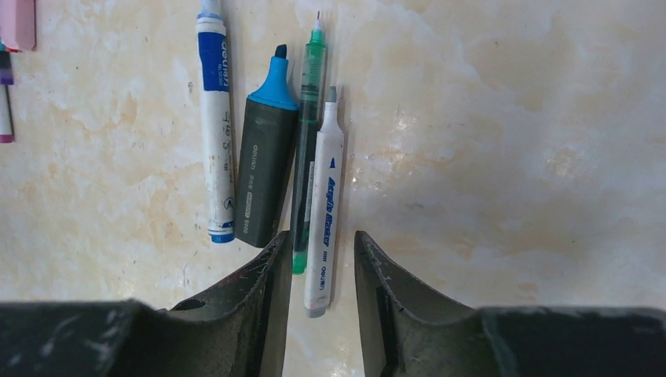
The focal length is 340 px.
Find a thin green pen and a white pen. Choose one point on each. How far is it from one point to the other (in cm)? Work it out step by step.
Thin green pen: pixel (315, 47), depth: about 14.9 cm
White pen: pixel (327, 186), depth: about 15.5 cm
Gap in the image plane: about 6.1 cm
Depth gap = 15.5 - 14.9 = 0.6 cm
Total distance = sqrt(gap in the image plane^2 + depth gap^2) = sqrt(6.1^2 + 0.6^2) = 6.1 cm
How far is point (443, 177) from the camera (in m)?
0.142
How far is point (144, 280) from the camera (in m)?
0.242
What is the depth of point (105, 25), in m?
0.215
